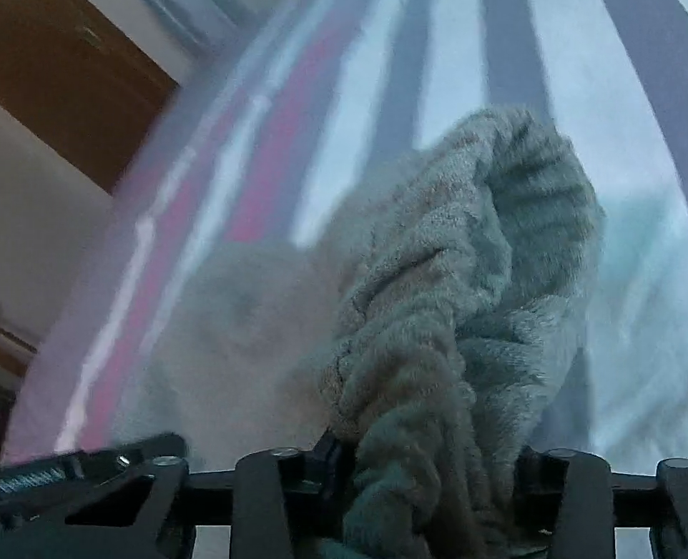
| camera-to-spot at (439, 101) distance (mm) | 389 |
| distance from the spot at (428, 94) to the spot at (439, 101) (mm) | 22 |
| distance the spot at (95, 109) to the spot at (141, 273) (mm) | 1914 |
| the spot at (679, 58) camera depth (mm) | 247 |
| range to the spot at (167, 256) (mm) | 625 |
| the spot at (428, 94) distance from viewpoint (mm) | 408 |
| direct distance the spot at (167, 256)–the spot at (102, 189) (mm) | 2340 |
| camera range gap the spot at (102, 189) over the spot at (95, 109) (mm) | 458 |
